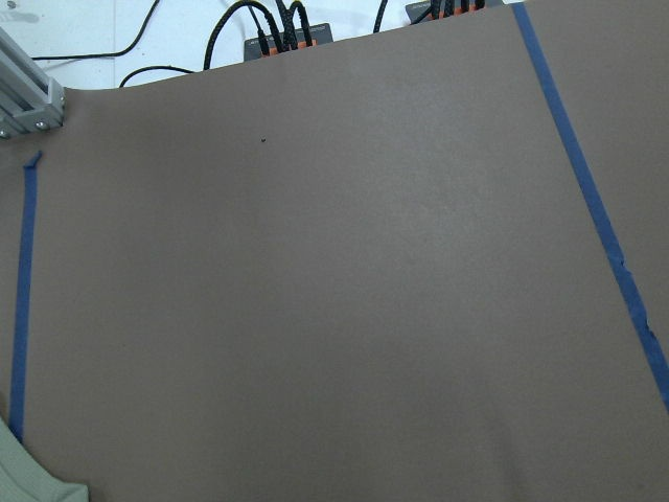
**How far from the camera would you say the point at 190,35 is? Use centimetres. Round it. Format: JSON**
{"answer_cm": 55}

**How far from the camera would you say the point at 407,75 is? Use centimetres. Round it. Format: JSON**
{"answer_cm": 37}

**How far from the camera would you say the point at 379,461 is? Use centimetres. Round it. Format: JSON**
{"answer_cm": 28}

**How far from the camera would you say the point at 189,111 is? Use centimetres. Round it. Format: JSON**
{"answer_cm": 38}

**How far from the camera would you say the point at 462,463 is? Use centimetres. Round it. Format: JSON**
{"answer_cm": 28}

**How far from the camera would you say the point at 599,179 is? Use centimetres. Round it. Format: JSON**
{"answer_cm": 33}

